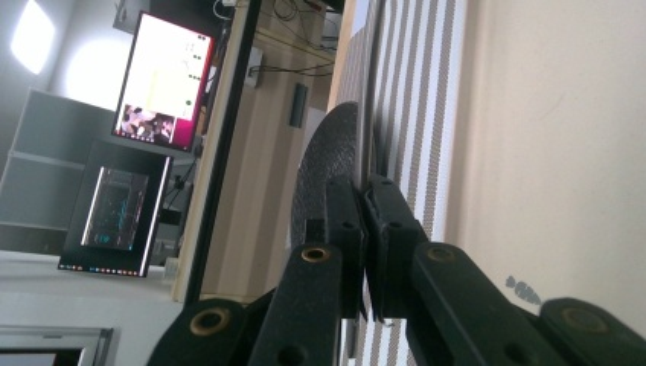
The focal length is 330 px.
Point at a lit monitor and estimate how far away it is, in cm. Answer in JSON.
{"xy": [163, 80], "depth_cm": 158.1}
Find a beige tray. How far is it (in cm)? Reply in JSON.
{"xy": [566, 153], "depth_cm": 16.4}
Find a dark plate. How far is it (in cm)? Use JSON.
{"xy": [325, 160], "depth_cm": 41.9}
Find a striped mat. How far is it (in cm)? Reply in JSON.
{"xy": [415, 99], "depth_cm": 29.4}
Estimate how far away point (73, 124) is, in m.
1.703
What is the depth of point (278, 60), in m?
1.488
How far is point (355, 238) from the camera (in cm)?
7.4
